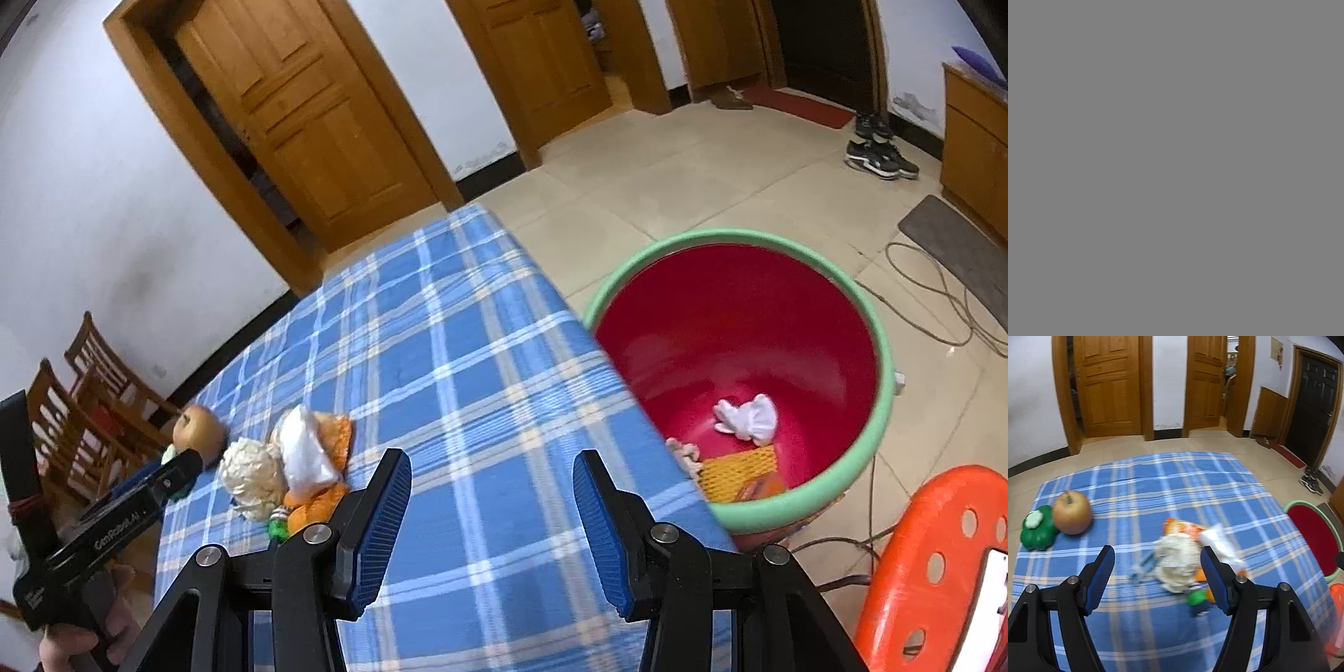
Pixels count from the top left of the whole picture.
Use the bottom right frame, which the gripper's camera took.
<question>Less than 380 millimeters between the lens and the blue plaid tablecloth at (1135, 496)?</question>
<answer>Yes.</answer>
<question>How far back from the lens is the orange wrapper at (1182, 528), in millimetres?</question>
<answer>Approximately 225 millimeters.</answer>
<question>For this image, is the apple at (1072, 512) less than 270 millimeters away from the camera?</question>
<answer>Yes.</answer>
